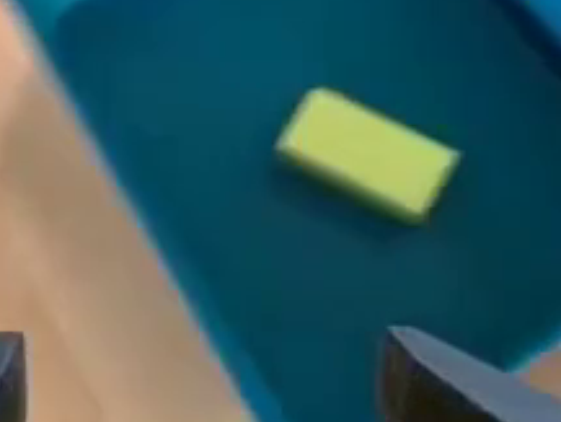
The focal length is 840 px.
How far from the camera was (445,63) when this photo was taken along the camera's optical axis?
0.369m

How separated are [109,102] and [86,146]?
0.075ft

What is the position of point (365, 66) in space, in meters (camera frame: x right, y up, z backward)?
(0.034, 0.061, -0.370)

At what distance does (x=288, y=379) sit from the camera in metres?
0.328

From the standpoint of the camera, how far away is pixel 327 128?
34.2 centimetres

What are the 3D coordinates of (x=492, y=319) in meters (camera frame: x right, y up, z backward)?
(0.077, -0.041, -0.333)

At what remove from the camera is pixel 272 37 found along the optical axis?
0.375 m

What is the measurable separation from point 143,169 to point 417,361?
0.270 m

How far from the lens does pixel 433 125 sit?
360 mm

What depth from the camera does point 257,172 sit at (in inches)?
13.96

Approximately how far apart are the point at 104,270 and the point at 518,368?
16.0cm

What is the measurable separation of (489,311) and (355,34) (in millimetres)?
129

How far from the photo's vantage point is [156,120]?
0.363 meters

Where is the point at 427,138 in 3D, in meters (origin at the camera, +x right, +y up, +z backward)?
(0.057, 0.029, -0.358)

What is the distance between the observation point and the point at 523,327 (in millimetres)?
331

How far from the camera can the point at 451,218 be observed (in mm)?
347
